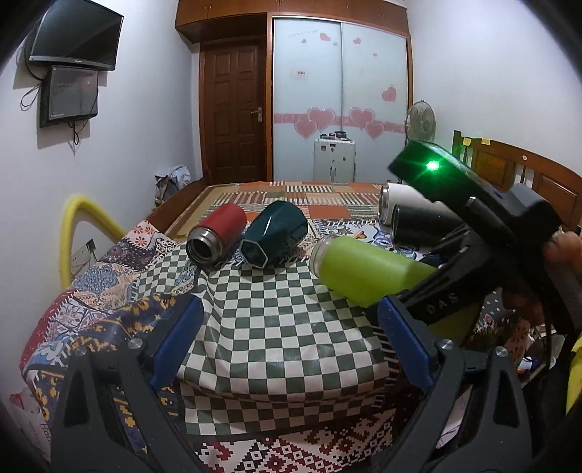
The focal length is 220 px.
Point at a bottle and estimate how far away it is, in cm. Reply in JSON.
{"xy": [367, 271], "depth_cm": 19.8}
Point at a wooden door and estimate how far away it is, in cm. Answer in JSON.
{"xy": [233, 113], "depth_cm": 244.0}
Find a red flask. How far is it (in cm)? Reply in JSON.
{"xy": [215, 242], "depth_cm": 28.3}
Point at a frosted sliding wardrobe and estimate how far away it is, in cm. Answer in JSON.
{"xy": [340, 98], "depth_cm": 192.8}
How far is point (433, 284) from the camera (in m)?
0.120
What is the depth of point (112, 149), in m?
1.024
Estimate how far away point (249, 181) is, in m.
2.854
